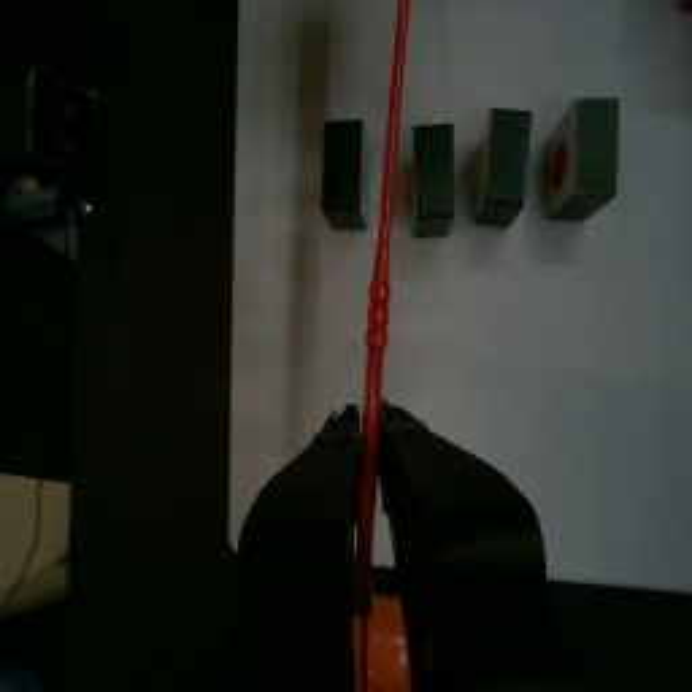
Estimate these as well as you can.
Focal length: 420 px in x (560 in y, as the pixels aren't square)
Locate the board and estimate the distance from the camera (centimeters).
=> x=539, y=382, 24.5 centimeters
